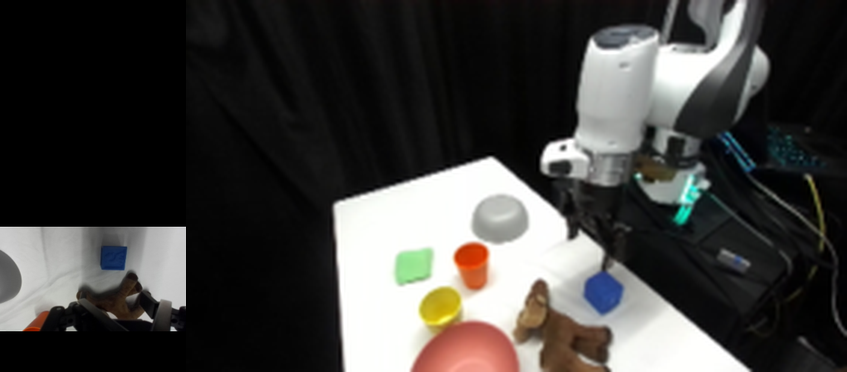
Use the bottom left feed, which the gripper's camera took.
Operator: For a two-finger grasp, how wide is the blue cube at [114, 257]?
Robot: 2.4 inches.
